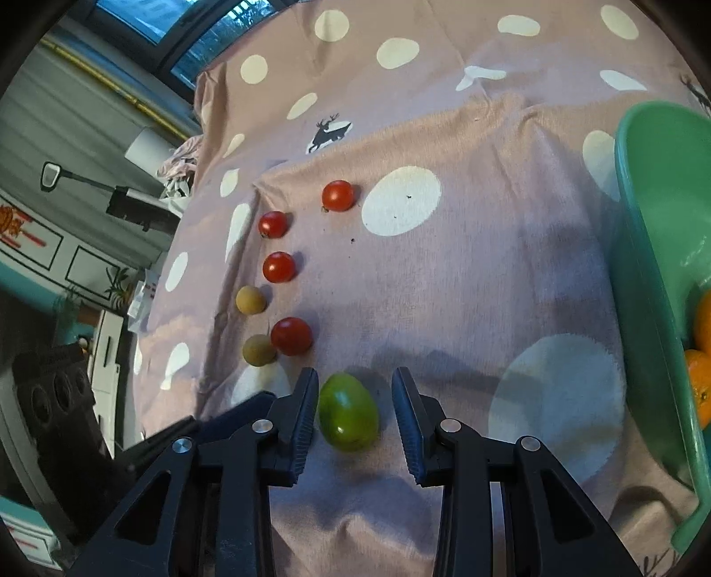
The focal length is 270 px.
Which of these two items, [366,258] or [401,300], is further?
[366,258]

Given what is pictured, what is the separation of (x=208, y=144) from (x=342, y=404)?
0.649m

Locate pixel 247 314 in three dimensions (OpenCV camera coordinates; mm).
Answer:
(-95, 8, 231)

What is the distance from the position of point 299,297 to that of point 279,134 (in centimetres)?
33.0

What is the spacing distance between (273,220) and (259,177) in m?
0.069

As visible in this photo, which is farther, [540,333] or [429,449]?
[540,333]

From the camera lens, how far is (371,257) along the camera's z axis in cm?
19.5

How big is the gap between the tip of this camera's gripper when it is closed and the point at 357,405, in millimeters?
12

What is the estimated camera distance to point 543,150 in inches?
4.66

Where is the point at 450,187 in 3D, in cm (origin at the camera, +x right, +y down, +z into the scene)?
(7.1, -8.7, 17.9)

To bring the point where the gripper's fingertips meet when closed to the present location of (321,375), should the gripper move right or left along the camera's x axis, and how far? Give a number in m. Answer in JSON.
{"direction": "left", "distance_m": 0.023}

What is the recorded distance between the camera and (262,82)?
0.396 metres

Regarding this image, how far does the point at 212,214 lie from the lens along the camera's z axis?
14.43 inches

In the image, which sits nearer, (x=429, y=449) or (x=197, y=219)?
(x=429, y=449)

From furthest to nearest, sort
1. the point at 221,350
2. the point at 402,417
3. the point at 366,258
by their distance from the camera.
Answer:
the point at 221,350
the point at 366,258
the point at 402,417

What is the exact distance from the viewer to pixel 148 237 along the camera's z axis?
5.048 ft

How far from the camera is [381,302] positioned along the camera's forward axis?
0.176 m

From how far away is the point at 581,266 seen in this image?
0.298 ft

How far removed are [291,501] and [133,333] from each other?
7.174 feet

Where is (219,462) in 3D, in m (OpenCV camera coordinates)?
(-0.039, 0.046, 0.063)

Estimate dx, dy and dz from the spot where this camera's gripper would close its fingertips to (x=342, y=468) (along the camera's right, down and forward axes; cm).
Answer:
(-0.8, 6.0, 1.3)

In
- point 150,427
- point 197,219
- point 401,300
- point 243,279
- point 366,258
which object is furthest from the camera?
point 197,219

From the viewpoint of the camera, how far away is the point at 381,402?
149 millimetres

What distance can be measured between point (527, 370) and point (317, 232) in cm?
19.7

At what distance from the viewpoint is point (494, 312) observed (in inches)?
4.97

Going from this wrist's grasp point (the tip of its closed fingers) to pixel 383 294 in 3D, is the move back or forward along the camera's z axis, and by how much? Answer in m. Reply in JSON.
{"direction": "forward", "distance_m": 0.048}

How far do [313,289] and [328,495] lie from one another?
148 mm
